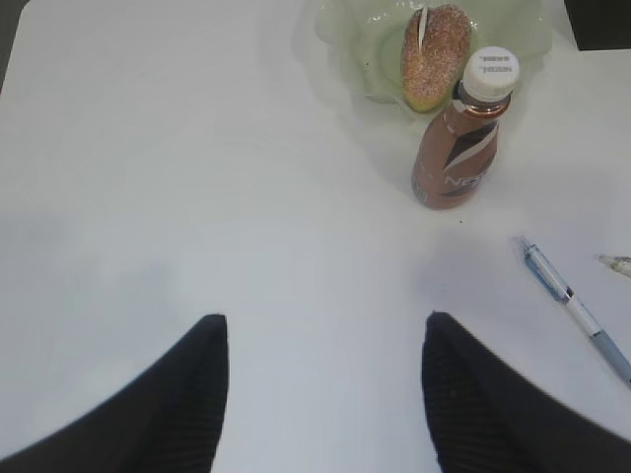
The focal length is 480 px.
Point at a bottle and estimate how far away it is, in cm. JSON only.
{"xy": [458, 145], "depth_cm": 34.8}
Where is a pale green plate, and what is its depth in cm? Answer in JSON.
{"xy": [365, 30], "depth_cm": 51.4}
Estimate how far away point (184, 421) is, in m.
0.085
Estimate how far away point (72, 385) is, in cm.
39.1
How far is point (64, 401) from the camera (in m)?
0.386
